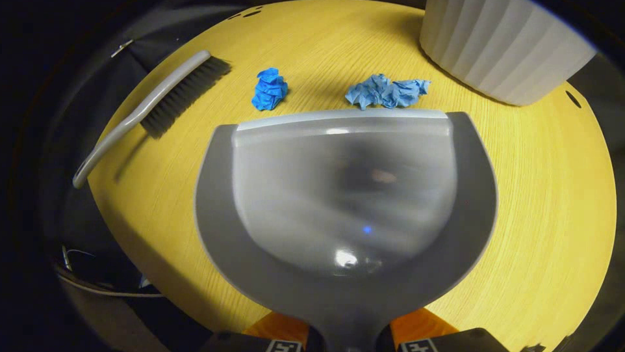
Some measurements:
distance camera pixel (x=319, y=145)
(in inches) 6 inches
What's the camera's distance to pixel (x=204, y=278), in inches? 6 inches
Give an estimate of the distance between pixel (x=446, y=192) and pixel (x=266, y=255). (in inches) 6 inches
